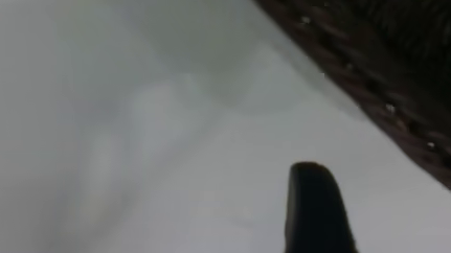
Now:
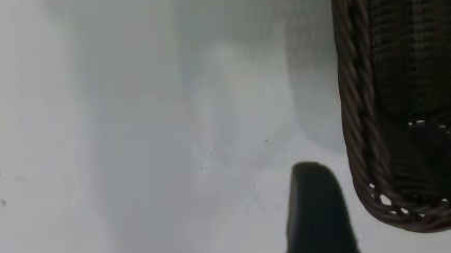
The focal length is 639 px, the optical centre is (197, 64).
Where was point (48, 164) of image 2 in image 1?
out of view
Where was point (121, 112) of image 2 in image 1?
out of view
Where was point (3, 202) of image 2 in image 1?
out of view
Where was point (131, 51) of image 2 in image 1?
out of view
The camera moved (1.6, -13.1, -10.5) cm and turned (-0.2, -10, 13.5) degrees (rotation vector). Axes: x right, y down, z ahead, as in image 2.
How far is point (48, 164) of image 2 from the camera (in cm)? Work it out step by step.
Match in image 1: out of view, so can't triangulate
Estimated depth: about 41.4 cm
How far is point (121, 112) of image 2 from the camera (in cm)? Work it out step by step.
Match in image 1: out of view, so can't triangulate
Estimated depth: about 40.9 cm
